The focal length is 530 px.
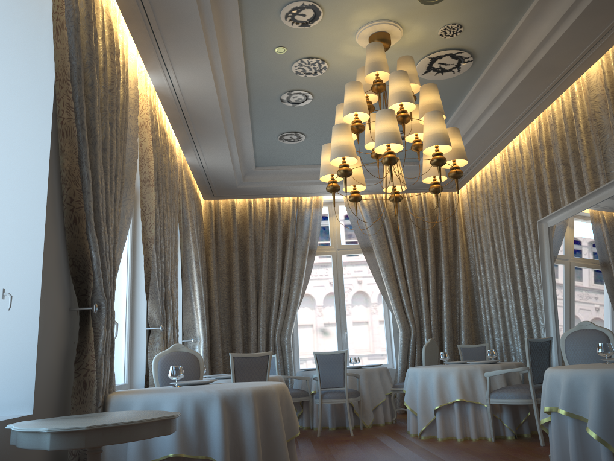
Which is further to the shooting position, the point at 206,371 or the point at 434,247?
the point at 434,247

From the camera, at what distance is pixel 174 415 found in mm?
2676

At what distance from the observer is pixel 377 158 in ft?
19.0

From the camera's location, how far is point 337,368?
7291 millimetres

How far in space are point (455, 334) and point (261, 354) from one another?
5.50 metres

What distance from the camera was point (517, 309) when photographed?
27.5 feet

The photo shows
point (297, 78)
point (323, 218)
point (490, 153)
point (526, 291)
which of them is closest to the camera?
point (297, 78)

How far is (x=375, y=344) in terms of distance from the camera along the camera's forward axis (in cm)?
1650

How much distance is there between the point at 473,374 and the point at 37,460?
4.74 m

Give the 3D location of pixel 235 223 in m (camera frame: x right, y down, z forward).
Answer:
(-1.34, -0.13, 10.10)

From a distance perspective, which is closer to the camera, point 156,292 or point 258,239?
point 156,292

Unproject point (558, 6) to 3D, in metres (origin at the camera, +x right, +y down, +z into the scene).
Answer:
(2.46, -2.19, 5.23)

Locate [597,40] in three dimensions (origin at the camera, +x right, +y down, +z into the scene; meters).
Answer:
(3.02, -1.97, 5.55)

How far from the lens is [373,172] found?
31.6 feet

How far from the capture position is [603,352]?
4294 millimetres

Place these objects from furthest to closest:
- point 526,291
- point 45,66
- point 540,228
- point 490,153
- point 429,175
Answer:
point 490,153, point 526,291, point 540,228, point 429,175, point 45,66

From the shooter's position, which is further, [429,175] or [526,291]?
[526,291]

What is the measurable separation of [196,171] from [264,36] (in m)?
3.47

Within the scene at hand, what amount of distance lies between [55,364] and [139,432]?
4.49ft

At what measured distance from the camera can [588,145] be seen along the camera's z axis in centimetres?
641

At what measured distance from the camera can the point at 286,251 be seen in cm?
1000

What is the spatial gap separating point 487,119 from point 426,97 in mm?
2469

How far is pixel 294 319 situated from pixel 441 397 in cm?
375
